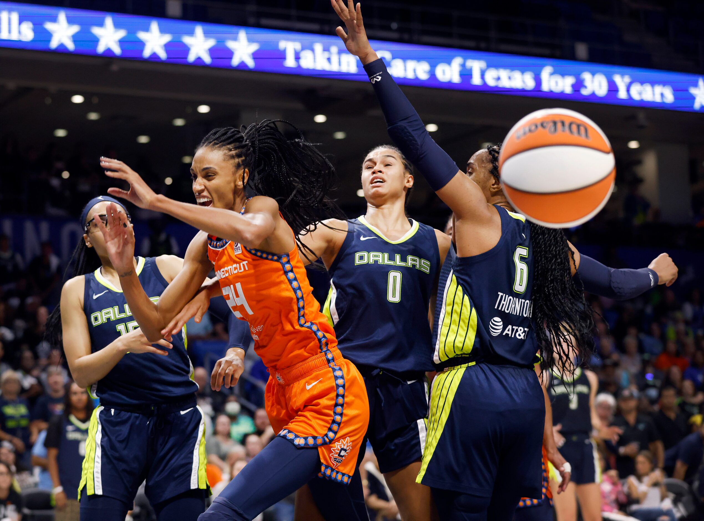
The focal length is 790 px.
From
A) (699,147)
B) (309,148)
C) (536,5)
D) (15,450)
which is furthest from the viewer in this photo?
(699,147)

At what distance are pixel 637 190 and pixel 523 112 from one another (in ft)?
18.1

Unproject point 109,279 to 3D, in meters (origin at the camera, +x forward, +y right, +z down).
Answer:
(3.90, -1.20, 0.10)

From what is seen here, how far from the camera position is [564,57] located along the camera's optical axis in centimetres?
1305

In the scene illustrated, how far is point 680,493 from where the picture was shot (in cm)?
918

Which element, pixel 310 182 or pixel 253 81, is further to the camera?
pixel 253 81

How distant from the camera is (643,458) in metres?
9.34

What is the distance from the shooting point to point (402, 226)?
4160mm

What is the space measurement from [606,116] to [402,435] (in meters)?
12.1

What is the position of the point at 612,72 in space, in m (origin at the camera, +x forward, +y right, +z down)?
(12.88, 4.27, -3.08)

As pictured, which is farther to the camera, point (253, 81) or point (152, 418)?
point (253, 81)

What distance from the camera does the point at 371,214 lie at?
13.8ft

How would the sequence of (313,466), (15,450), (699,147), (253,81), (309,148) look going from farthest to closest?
(699,147)
(253,81)
(15,450)
(309,148)
(313,466)

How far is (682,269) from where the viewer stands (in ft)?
56.0

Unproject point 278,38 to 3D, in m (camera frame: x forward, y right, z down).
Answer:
(10.82, -1.01, -3.06)

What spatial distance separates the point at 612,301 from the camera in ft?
53.9

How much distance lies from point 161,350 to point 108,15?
752cm

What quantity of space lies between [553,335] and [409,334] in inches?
27.2

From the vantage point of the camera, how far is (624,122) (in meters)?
14.8

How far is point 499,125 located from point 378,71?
1184 centimetres

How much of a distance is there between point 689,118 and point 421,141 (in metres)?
12.9

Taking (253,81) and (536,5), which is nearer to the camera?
(253,81)

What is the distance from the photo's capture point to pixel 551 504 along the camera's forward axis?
452 centimetres
